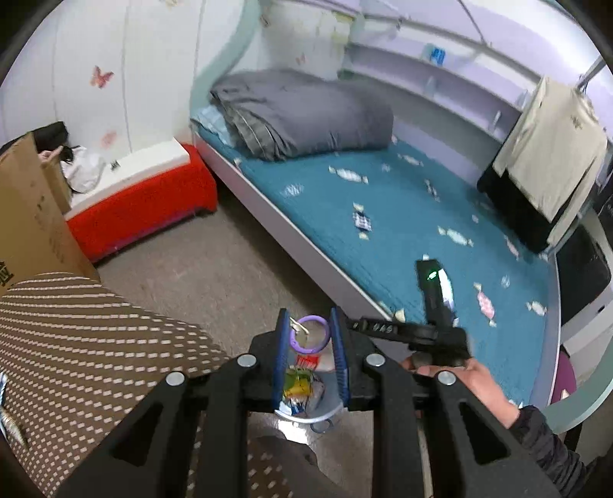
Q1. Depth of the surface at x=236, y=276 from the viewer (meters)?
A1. about 1.031 m

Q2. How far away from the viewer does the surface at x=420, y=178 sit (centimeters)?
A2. about 106.5 cm

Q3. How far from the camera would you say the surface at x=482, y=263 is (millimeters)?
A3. about 720 mm

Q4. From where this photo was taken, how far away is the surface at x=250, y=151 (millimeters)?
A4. about 907 mm

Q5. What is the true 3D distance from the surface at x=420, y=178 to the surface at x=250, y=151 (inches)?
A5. about 33.0 in

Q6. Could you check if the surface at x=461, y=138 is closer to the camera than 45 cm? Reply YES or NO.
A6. NO

